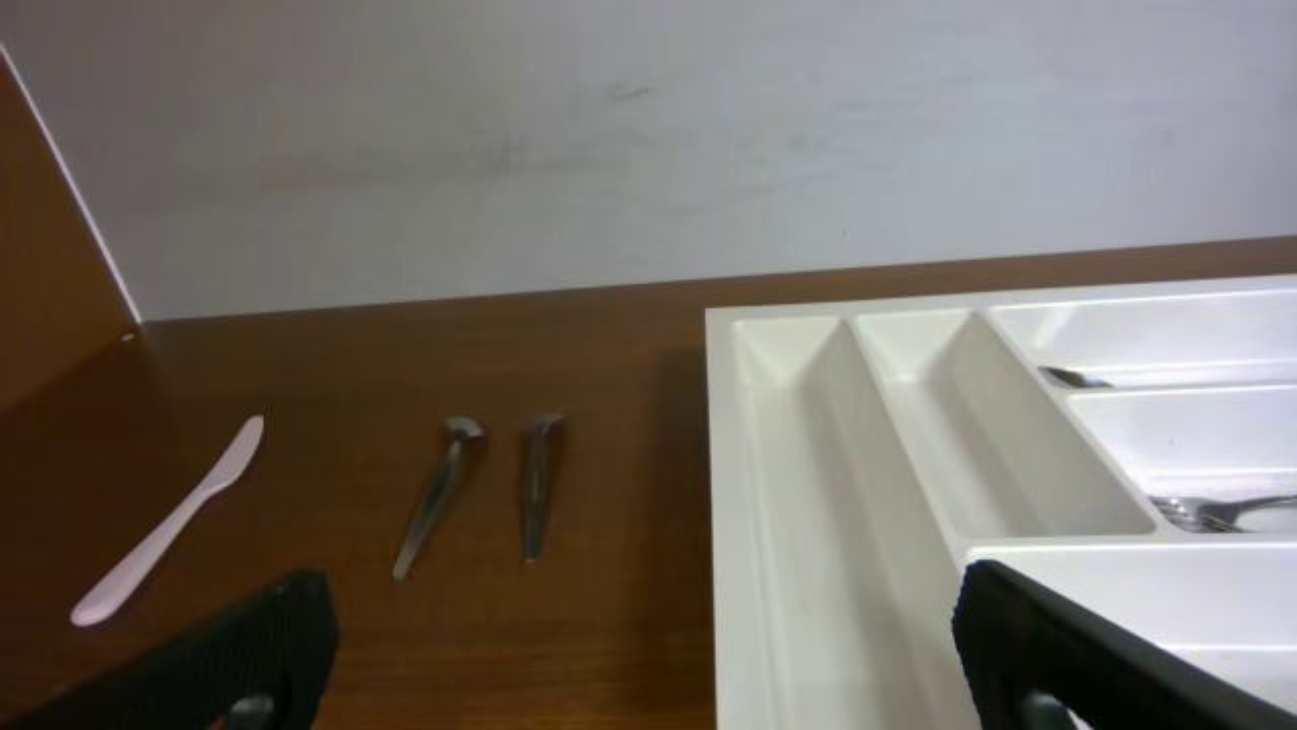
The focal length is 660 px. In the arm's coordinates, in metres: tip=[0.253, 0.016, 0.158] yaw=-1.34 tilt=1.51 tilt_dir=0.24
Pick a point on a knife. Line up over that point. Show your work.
Knife: at (173, 520)
Going straight down, the gripper lands: below the picture
Gap right in the picture: about -0.293 m
Gap up in the picture: about 0.215 m
Picture right, in the arm's axes = (cos(yaw), sin(yaw)) = (cos(-1.34), sin(-1.34)) = (0.229, -0.973)
Picture up, in the arm's axes = (-sin(yaw), cos(yaw)) = (0.973, 0.229)
Move = gap right * picture right + gap up * picture up = -0.293 * (0.229, -0.973) + 0.215 * (0.973, 0.229) = (0.142, 0.334) m
Target = tip + move = (0.253, 0.016) + (0.142, 0.334) = (0.395, 0.350) m
Distance to move = sqrt(0.142^2 + 0.334^2) = 0.363 m
Lined up already (within 0.02 m)? 0.363 >= 0.02, so no
